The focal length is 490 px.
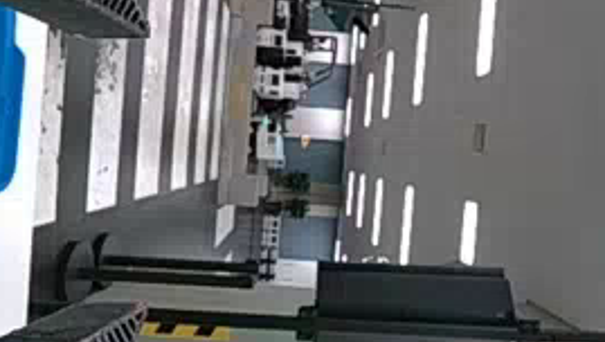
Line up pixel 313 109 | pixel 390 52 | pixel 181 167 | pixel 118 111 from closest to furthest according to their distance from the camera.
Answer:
pixel 118 111, pixel 181 167, pixel 390 52, pixel 313 109

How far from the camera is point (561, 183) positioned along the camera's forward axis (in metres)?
2.91

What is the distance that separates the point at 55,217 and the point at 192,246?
2.85m

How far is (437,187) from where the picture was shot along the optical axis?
5326mm

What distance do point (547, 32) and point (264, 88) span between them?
592.3 centimetres

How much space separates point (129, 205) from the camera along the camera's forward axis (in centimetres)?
304.2

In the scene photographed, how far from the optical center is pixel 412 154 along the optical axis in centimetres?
655.8

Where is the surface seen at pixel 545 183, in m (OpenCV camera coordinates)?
(1.577, 0.080, 3.090)

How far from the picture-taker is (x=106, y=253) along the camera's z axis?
2711 millimetres

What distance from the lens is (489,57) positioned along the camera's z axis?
4.16 metres

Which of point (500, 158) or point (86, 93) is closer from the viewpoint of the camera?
point (86, 93)

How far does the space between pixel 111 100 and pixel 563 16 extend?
109.04 inches

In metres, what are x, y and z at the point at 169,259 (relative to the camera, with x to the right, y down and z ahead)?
(-0.717, 0.483, 2.671)

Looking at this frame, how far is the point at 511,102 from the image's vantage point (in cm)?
366.6

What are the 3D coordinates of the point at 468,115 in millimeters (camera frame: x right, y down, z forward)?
(1577, -522, 4543)

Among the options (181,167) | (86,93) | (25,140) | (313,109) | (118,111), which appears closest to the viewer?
(25,140)

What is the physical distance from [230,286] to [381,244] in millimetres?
5963

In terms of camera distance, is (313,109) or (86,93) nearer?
(86,93)

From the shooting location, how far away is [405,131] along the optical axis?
7.05m

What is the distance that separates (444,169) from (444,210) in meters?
0.45

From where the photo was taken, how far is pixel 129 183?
3.02 m

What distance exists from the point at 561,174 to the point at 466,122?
5.662ft

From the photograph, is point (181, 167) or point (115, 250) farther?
point (181, 167)
